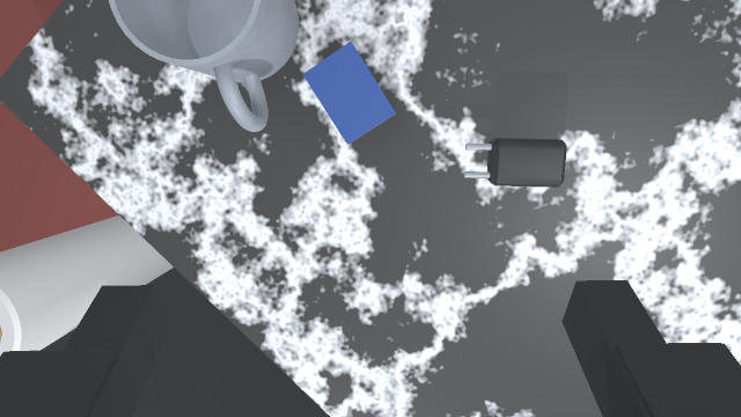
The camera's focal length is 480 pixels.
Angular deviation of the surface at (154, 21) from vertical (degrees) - 0 degrees
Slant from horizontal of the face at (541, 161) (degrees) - 0 degrees
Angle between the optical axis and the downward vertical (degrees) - 10 degrees
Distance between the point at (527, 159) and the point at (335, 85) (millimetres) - 133 millimetres
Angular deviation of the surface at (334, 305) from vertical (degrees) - 90 degrees
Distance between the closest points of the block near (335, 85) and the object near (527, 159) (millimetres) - 51 millimetres
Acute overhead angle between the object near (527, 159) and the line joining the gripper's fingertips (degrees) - 2 degrees
